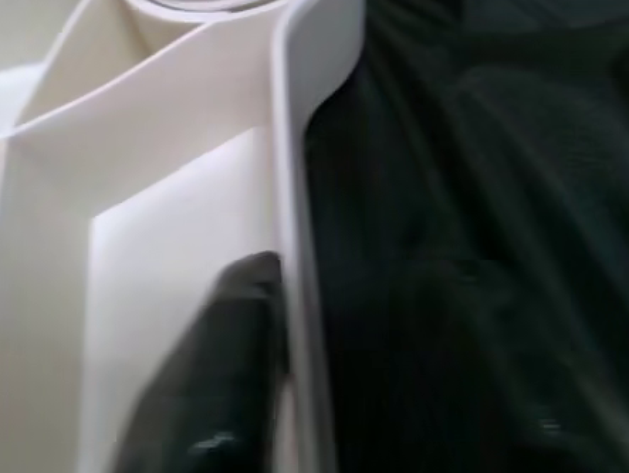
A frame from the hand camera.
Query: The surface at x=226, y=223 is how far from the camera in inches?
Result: Roughly 5.4in.
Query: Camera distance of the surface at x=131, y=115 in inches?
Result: Close to 5.3in.
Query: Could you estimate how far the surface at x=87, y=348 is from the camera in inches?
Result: Roughly 5.2in.
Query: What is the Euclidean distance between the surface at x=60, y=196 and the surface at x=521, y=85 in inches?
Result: About 4.8in, straight-line.
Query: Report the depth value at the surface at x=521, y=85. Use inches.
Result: About 6.0in from the camera.
